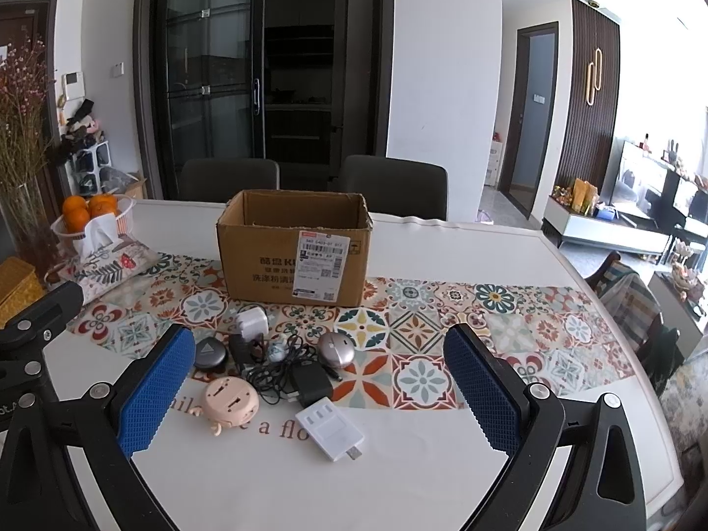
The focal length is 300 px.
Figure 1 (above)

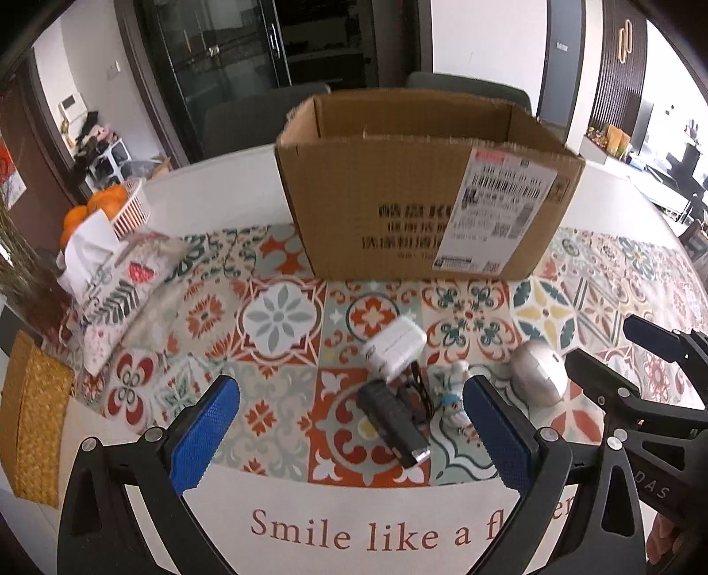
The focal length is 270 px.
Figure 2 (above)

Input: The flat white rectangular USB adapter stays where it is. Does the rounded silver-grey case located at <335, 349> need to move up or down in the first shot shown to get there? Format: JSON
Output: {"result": "down"}
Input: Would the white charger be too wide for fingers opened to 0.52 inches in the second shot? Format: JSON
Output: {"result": true}
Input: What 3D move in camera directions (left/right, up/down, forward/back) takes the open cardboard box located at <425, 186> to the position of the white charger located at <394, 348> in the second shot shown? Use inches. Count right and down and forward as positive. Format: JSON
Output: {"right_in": -0.8, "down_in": 4.4, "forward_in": 0.6}
